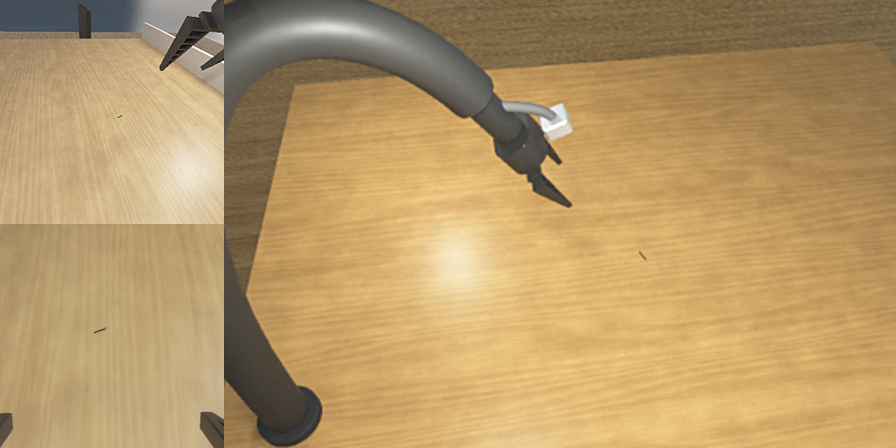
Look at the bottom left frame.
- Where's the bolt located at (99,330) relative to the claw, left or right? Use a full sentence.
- The lateral correction needed for the bolt located at (99,330) is to the left.
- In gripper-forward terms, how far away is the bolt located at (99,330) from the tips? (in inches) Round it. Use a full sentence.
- In the gripper's forward direction, the gap from the tips to the bolt located at (99,330) measures 12 in.
